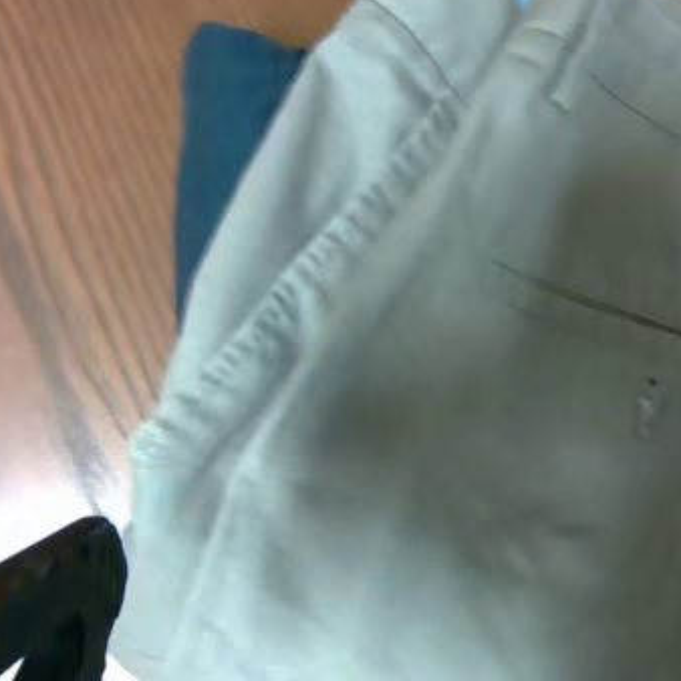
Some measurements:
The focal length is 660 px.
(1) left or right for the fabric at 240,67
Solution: left
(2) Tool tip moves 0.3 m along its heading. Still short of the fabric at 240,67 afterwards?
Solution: no
